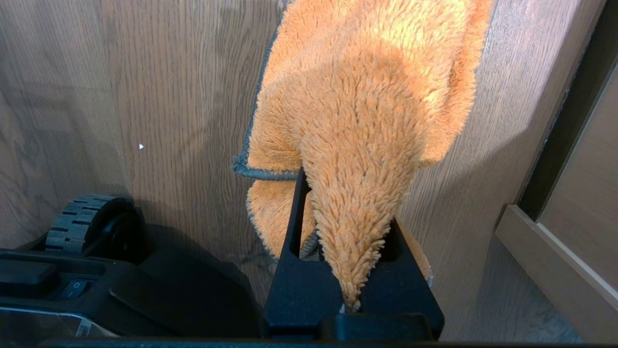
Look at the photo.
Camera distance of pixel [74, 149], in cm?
around 48.9 cm
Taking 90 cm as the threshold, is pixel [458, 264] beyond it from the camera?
no
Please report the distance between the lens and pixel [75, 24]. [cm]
around 41.6 cm
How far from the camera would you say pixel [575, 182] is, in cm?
around 38.8 cm
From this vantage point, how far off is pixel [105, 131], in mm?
around 475 mm
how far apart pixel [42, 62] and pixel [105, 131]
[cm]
around 12.0 cm
